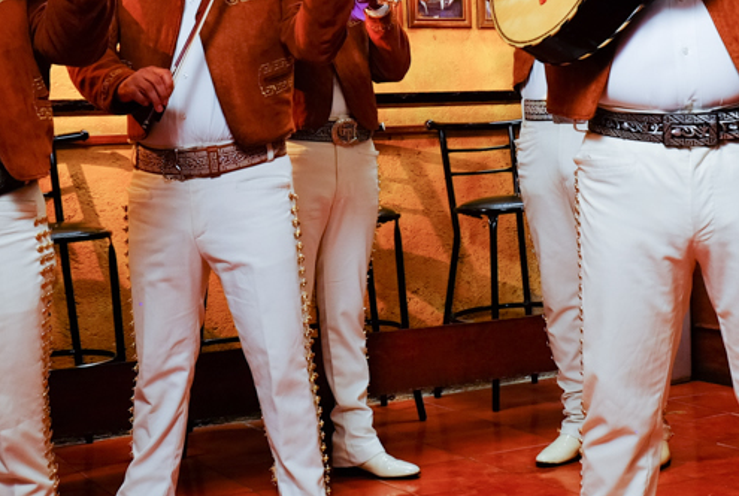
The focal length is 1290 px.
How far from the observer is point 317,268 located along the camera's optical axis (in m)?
4.40

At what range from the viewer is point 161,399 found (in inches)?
134

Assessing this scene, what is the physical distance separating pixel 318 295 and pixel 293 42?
49.0 inches

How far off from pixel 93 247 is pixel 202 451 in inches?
41.4

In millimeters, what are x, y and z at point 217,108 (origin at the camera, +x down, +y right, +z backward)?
(-356, -383, -3313)

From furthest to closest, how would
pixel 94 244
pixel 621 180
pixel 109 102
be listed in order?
pixel 94 244
pixel 109 102
pixel 621 180

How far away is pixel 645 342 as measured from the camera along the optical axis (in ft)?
7.98

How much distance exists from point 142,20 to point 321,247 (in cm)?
120

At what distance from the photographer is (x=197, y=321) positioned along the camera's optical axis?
11.3 ft

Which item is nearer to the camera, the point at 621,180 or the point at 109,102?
the point at 621,180

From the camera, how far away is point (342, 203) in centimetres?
431

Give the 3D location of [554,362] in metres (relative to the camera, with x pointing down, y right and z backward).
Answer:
(0.43, 0.70, -4.86)

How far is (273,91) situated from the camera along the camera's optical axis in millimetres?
3373

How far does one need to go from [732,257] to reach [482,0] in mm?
3756

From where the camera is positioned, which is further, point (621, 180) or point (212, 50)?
point (212, 50)

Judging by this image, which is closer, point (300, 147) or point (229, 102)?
point (229, 102)

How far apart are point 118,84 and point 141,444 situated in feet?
3.06

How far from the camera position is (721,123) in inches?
91.5

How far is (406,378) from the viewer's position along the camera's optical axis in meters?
4.88

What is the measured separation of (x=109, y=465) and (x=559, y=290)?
65.6 inches

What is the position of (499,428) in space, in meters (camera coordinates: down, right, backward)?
(0.67, 0.49, -4.83)

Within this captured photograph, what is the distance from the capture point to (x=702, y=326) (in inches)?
213

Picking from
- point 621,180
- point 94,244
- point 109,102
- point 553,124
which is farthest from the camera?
point 94,244
